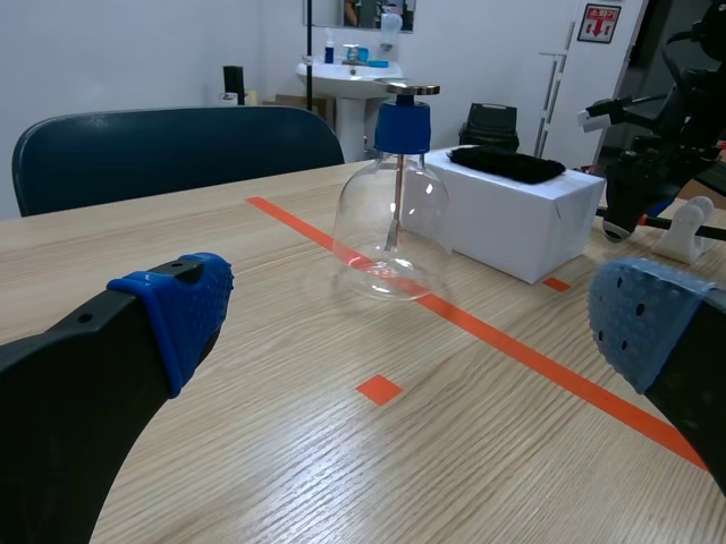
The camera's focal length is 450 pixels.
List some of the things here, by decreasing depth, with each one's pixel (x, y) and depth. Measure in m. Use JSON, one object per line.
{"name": "blue bottle", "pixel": [329, 51], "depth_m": 2.412}
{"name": "red and white sign", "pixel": [599, 24], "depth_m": 2.333}
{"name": "white sink", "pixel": [351, 86], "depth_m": 2.181}
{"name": "dark blue chair", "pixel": [75, 161], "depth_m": 0.487}
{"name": "black brush", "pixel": [526, 169], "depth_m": 0.401}
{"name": "white box", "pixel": [521, 230], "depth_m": 0.375}
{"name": "clear glass bottle", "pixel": [390, 231], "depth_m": 0.321}

